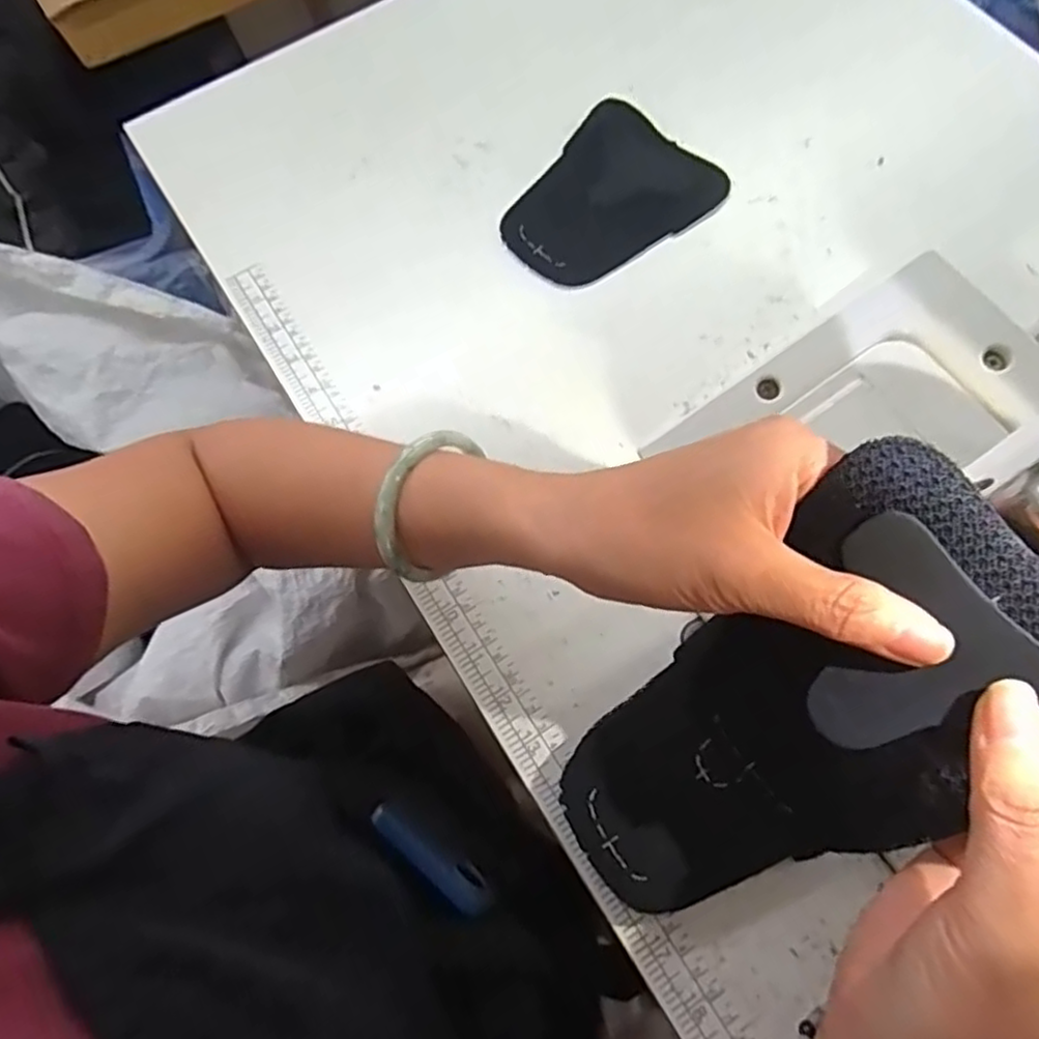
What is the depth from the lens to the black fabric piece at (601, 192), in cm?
44.3
